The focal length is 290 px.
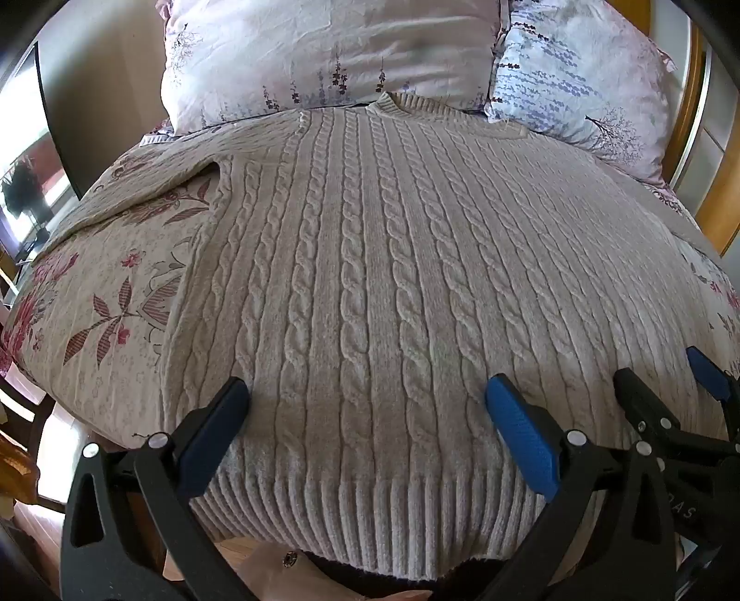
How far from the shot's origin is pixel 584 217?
191mm

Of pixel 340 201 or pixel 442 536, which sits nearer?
pixel 442 536

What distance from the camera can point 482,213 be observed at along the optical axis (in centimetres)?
18.2

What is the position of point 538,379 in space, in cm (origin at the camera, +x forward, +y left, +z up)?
(11.0, -7.8, -3.5)

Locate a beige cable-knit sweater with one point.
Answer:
(370, 278)

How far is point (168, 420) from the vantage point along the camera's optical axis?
94mm

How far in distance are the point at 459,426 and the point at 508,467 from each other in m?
0.028

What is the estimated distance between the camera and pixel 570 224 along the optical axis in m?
0.182

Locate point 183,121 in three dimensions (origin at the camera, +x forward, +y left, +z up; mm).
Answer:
(318, 300, 293)

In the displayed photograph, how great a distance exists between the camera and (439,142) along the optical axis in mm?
256

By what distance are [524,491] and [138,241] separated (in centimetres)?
30.9

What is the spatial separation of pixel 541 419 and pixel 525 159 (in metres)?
0.292

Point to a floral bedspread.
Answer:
(102, 287)

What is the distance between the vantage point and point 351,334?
12.7cm

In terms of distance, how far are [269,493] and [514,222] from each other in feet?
0.694

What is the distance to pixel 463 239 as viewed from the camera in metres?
0.163

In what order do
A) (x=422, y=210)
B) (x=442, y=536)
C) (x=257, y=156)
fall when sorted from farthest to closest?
(x=257, y=156) > (x=422, y=210) > (x=442, y=536)

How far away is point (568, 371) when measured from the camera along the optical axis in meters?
0.111

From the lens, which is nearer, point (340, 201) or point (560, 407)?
point (560, 407)
